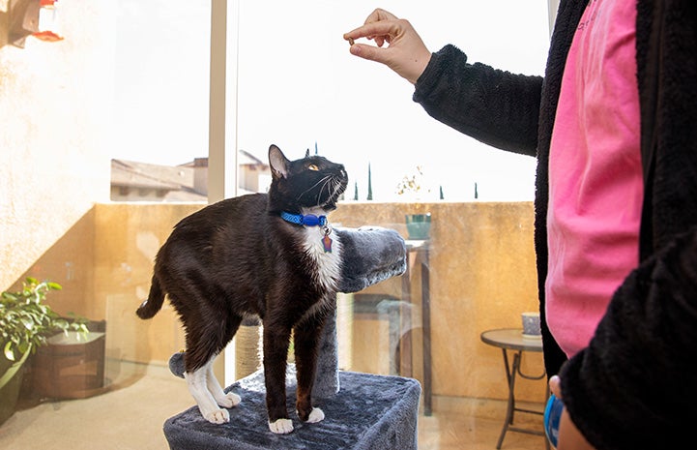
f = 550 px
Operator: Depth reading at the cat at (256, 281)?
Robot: 825 mm
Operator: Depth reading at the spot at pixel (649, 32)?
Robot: 432 mm
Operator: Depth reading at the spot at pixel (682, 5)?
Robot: 403 mm
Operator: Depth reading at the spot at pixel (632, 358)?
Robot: 363 mm
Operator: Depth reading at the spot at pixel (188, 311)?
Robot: 850 mm
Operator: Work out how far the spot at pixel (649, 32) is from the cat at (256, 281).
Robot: 589 mm
